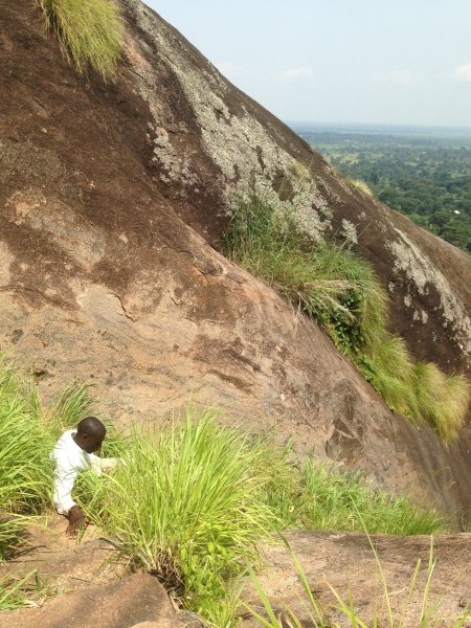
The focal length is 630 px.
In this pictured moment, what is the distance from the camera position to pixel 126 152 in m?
5.33

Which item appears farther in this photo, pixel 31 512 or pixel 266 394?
pixel 266 394

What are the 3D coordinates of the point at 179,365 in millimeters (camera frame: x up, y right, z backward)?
(-407, -440, -4953)

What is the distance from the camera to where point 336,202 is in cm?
755

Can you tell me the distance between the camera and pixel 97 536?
327 centimetres

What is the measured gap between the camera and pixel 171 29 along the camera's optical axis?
682 centimetres

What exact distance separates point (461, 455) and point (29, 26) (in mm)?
6665

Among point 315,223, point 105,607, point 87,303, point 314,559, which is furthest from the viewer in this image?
point 315,223

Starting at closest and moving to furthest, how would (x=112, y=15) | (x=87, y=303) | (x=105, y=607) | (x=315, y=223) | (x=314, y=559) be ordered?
(x=105, y=607), (x=314, y=559), (x=87, y=303), (x=112, y=15), (x=315, y=223)

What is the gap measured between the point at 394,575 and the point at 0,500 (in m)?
1.90

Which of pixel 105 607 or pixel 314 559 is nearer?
pixel 105 607

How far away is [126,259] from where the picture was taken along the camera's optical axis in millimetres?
4895

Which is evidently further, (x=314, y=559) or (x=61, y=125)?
(x=61, y=125)

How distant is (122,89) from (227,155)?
1.30 meters

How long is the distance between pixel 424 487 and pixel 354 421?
125cm

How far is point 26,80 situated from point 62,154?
0.67 meters

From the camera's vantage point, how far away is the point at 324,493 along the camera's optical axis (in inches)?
189

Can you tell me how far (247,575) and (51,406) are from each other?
2042 millimetres

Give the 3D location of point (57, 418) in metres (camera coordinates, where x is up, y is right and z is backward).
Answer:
(-0.70, -1.20, -4.25)

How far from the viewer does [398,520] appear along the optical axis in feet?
15.1

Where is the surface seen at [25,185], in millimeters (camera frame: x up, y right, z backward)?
(951, -1557, -4672)

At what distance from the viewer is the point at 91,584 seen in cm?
278

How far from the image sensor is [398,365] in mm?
7344
